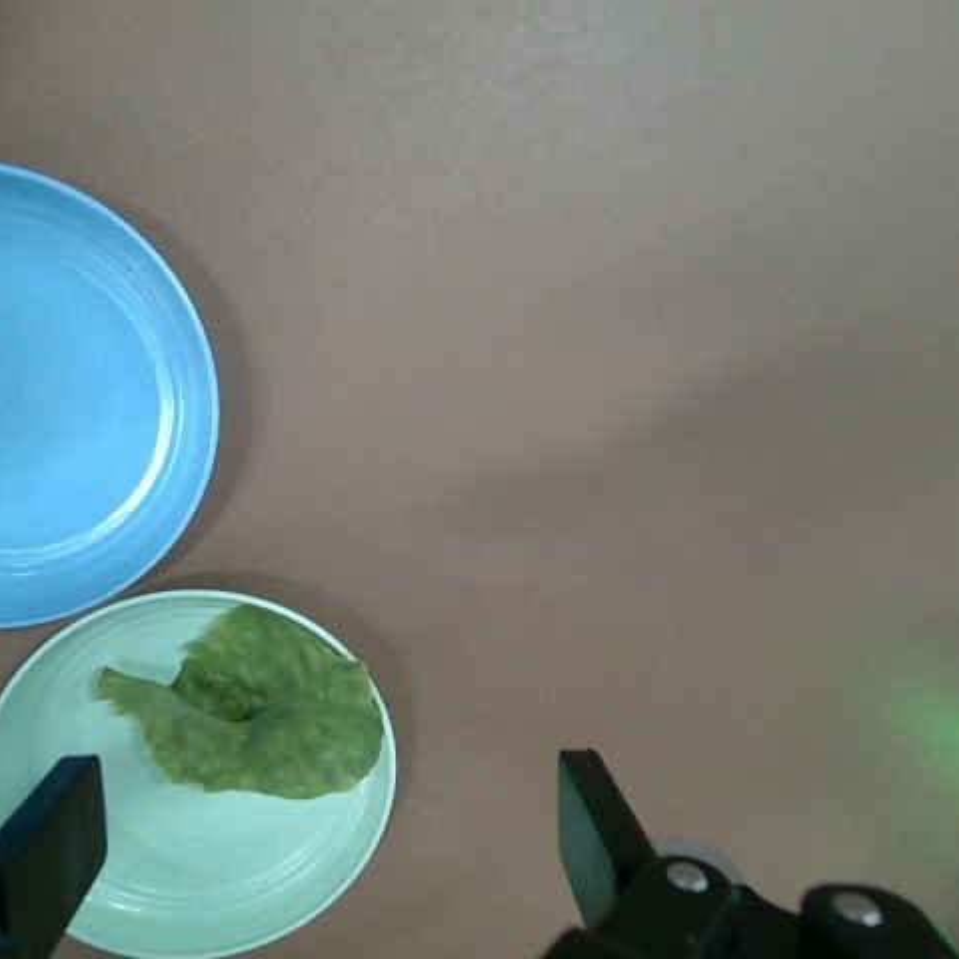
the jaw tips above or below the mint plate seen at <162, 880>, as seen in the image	Above.
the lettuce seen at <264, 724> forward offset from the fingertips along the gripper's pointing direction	21.2 cm.
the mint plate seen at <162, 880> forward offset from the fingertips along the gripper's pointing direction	22.0 cm.
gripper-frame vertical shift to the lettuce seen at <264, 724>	Down: 8.5 cm.
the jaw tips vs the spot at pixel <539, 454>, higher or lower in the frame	Lower.
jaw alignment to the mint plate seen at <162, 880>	Left: 10.3 cm, down: 17.5 cm.
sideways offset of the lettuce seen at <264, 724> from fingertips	Left: 4.6 cm.
